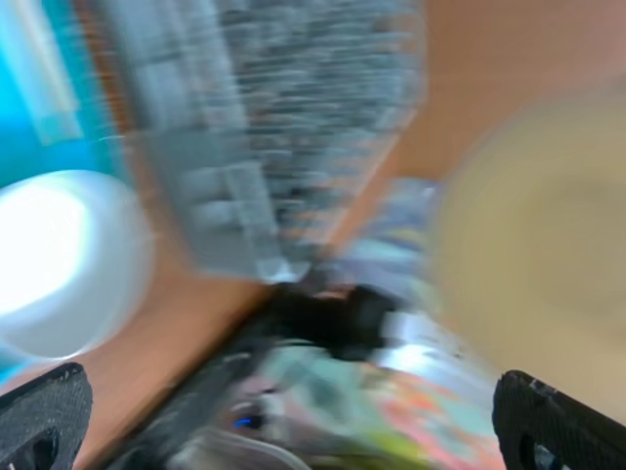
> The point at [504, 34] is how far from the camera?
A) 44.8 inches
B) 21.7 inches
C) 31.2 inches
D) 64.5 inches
C
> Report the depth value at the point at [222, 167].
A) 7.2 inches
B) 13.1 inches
B
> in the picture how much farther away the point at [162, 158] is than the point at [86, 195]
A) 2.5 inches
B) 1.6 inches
A
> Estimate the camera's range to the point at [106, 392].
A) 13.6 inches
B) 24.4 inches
A
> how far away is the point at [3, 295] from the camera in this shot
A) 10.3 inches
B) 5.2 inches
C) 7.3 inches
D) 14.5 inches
A
